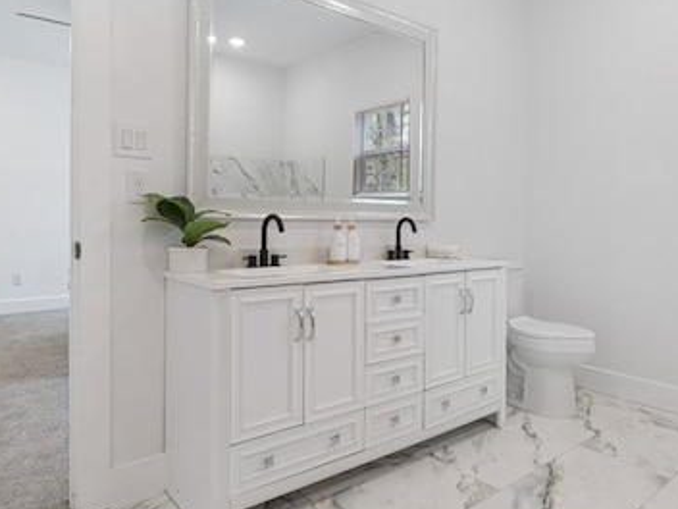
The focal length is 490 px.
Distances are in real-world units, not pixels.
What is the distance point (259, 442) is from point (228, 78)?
4.62ft

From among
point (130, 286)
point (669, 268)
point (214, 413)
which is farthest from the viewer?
point (669, 268)

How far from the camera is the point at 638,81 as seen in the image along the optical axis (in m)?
2.64

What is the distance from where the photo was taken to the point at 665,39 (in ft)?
8.27

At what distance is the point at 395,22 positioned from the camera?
99.1 inches

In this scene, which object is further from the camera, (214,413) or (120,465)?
(120,465)

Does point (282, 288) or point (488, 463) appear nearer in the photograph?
point (282, 288)

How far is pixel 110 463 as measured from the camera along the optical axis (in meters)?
1.84

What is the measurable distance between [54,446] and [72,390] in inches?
29.4

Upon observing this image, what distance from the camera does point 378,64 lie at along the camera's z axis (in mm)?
2496

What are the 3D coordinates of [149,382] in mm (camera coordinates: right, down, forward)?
(-691, 469, 1902)

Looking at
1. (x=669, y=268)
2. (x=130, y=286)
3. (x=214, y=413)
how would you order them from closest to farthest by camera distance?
(x=214, y=413)
(x=130, y=286)
(x=669, y=268)

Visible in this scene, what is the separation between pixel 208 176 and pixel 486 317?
1434 millimetres

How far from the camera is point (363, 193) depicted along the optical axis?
2.48 meters

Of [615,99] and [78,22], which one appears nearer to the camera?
[78,22]

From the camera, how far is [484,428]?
7.95 ft

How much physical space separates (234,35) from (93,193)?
86cm

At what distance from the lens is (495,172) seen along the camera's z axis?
10.0ft

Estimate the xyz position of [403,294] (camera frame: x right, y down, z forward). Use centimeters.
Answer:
(28, 16, 199)

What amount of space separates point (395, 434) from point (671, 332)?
1.75 metres

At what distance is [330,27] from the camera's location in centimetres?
231

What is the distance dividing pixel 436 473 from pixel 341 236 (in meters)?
1.08

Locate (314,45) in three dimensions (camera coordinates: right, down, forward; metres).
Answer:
(-0.10, -1.00, 2.29)
